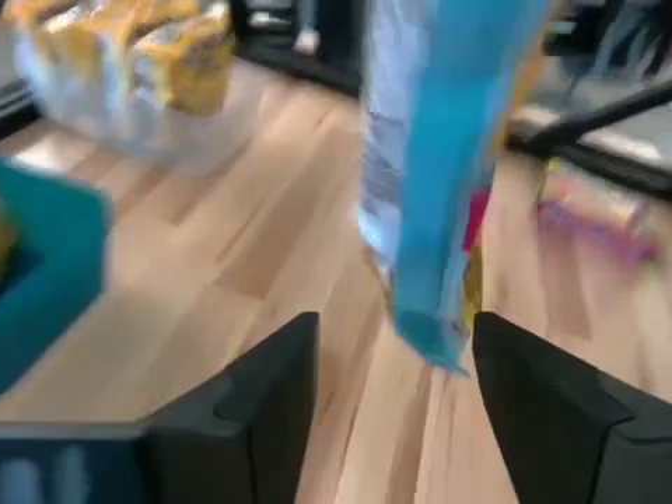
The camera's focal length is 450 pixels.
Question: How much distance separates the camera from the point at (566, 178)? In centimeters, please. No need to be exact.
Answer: 51 cm

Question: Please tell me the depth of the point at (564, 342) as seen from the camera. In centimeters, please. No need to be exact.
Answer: 36 cm

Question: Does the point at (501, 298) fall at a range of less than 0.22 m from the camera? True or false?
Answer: false

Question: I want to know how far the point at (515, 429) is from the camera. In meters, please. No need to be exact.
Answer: 0.08 m

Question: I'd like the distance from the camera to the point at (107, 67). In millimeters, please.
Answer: 381 mm

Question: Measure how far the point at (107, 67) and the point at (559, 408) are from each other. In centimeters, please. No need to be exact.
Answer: 42 cm

